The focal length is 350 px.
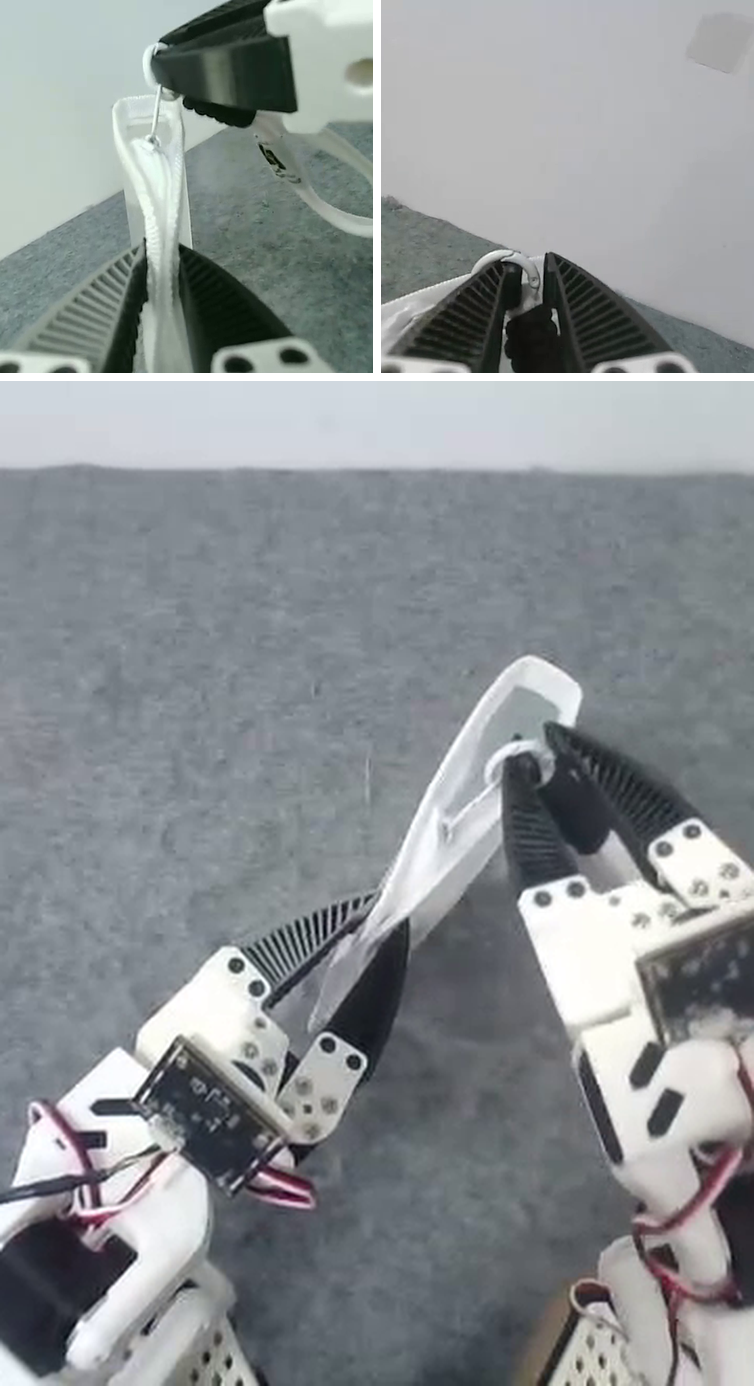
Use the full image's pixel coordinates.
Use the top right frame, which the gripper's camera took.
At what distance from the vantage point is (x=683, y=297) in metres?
0.483

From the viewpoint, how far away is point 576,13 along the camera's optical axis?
1.383 ft

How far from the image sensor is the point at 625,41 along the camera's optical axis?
0.414 metres

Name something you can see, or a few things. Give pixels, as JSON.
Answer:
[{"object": "zipper pull ring", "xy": [527, 267]}]

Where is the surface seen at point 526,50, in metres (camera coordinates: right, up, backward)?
(-0.055, 0.180, -0.462)

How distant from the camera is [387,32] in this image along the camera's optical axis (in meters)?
0.511

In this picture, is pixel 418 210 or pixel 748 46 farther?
pixel 418 210

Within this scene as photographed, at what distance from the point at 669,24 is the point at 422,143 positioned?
0.391 m

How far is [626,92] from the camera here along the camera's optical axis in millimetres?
429

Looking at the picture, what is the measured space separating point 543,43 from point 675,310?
0.402m

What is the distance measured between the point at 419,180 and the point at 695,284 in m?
0.446

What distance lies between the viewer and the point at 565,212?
0.498m

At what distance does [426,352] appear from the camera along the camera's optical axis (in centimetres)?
7.9

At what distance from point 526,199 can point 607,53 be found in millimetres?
228

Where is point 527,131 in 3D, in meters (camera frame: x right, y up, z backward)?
(-0.055, 0.077, -0.489)

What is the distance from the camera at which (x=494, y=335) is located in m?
0.094

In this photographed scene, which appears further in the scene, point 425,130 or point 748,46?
point 425,130
